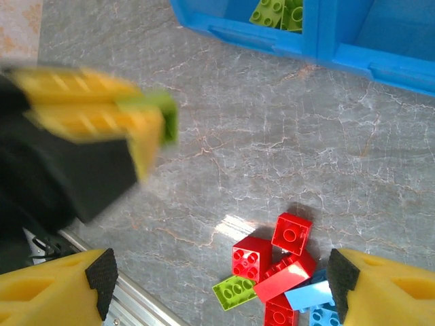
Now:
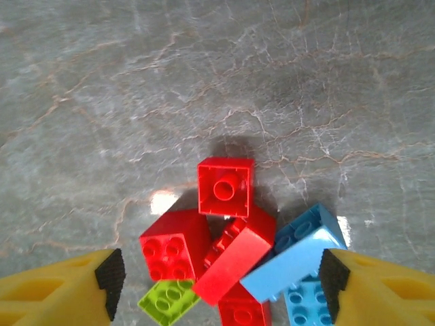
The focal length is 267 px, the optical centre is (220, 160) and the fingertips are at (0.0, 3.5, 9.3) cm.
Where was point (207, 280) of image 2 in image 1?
[264, 285]
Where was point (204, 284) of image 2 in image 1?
[262, 287]
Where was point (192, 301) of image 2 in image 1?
[247, 298]
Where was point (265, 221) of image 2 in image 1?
[309, 261]
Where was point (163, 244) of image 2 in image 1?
[246, 254]
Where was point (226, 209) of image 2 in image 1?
[288, 246]
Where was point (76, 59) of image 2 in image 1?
[222, 132]
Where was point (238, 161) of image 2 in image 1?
[302, 221]
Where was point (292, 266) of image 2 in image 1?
[319, 294]
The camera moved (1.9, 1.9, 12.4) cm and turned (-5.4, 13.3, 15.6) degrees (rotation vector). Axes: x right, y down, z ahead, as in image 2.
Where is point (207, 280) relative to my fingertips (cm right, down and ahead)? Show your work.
Match in image 1: (264, 285)
Lens distortion: small
Corrected for the turn = (264, 285) rotated by (5.4, -13.3, -15.6) degrees = (229, 246)
Parallax in y = 246 - 280 = -34 px
Pixels from centre = 246 - 160 = 86 px
Depth = (focal length · move down - pixels from centre · move ahead) / parallax = (267 · 1.9 - 86 · 12.4) / (-34) = (507.3 - 1066.4) / (-34) = -559.1 / (-34) = 16.4 cm
Right of the camera = (x - centre x) · depth / focal length = (207 - 220) · 16.4 / 267 = -0.8 cm
Down from the camera = (y - centre y) · depth / focal length = (280 - 160) · 16.4 / 267 = 7.4 cm
Offset = (right, down, depth) - fingertips = (-0.8, 7.4, 16.4) - (0.0, 3.5, 9.3) = (-0.8, 3.9, 7.1) cm
Would closing now pinch that exact spot? no
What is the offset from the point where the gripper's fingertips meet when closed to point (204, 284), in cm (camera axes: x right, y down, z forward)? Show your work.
Match in image 1: (262, 287)
Lens distortion: small
Corrected for the turn = (262, 287) rotated by (5.4, -13.3, -15.6) degrees = (227, 248)
Parallax in y = 248 - 284 = -36 px
Pixels from centre = 248 - 160 = 88 px
Depth = (focal length · move down - pixels from centre · move ahead) / parallax = (267 · 1.9 - 88 · 12.4) / (-36) = (507.3 - 1091.2) / (-36) = -583.9 / (-36) = 16.2 cm
Right of the camera = (x - centre x) · depth / focal length = (204 - 220) · 16.2 / 267 = -1.0 cm
Down from the camera = (y - centre y) · depth / focal length = (284 - 160) · 16.2 / 267 = 7.5 cm
Offset = (right, down, depth) - fingertips = (-1.0, 7.5, 16.2) - (0.0, 3.5, 9.3) = (-1.0, 4.0, 6.9) cm
Would closing now pinch that exact spot? no
